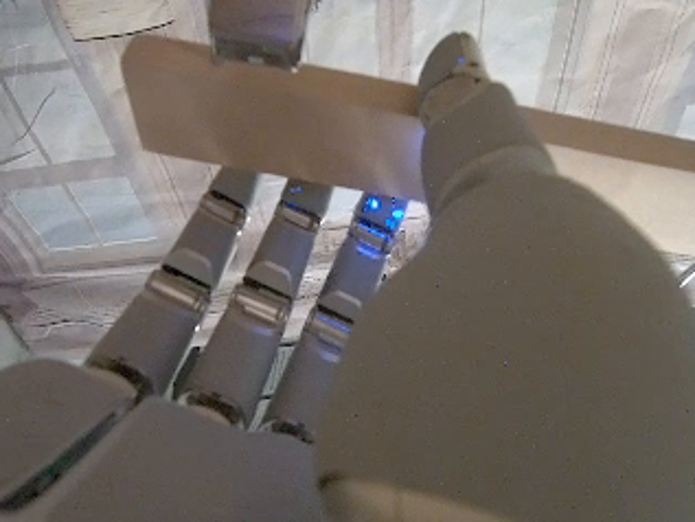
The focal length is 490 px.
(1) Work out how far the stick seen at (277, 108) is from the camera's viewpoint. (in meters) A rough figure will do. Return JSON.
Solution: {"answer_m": 0.13}
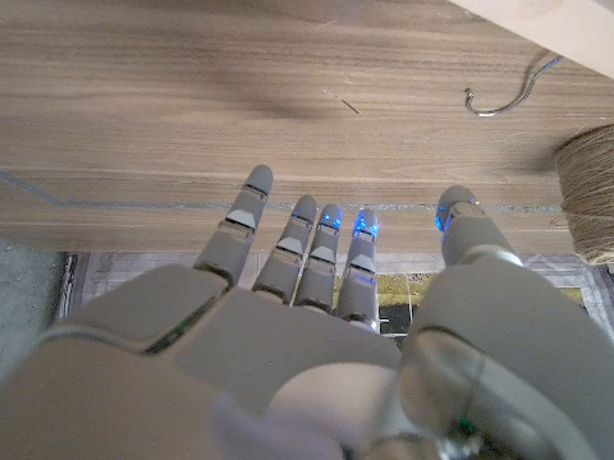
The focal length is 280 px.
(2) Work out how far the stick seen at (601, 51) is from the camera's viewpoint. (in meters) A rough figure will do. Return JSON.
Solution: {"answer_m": 0.15}
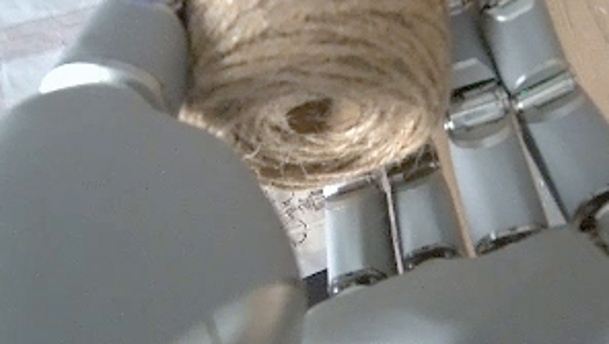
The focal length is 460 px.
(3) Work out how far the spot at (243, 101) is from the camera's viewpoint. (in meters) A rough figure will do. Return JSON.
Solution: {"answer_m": 0.09}
